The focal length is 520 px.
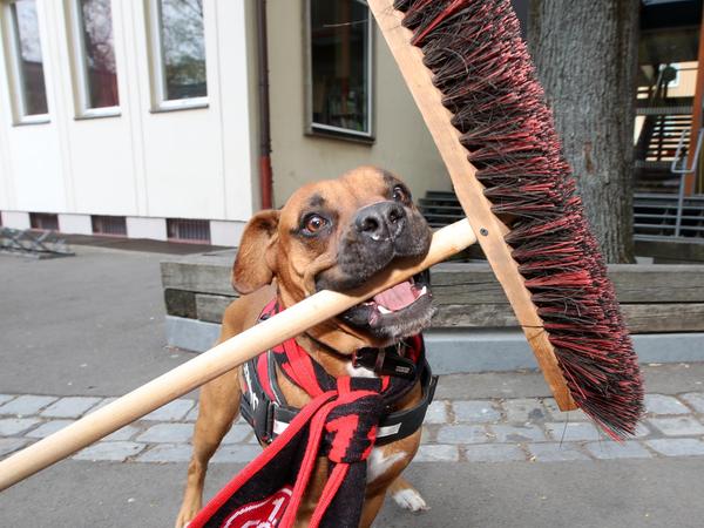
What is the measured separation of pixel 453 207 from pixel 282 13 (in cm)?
437

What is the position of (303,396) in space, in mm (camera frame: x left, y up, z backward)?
(171, -465, -1846)

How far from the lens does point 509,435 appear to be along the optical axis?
308 centimetres

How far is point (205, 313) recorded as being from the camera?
428 cm

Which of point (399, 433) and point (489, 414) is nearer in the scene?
point (399, 433)

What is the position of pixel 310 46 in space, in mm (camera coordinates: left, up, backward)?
(689, 3599, -8672)

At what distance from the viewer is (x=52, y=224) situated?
11312 mm

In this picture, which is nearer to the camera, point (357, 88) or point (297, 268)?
point (297, 268)

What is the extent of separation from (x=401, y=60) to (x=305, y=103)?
741 cm

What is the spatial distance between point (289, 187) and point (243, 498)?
7228 mm

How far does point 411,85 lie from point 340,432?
3.44 feet

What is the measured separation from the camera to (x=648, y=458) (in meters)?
2.78

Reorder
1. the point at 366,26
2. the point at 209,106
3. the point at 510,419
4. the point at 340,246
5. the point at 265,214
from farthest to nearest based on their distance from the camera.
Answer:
1. the point at 366,26
2. the point at 209,106
3. the point at 510,419
4. the point at 265,214
5. the point at 340,246

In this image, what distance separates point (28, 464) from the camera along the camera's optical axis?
1.33 m

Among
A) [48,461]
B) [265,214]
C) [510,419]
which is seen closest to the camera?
[48,461]

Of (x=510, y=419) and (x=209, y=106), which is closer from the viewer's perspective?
(x=510, y=419)

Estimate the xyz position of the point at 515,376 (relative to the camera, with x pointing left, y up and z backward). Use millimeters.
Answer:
(-1198, -820, -3840)

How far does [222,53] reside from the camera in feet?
25.7

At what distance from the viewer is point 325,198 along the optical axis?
1.93 metres

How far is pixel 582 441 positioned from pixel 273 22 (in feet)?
23.7

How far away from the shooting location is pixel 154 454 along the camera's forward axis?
2.98 meters

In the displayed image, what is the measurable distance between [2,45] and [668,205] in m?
12.8

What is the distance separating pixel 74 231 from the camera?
10773 mm
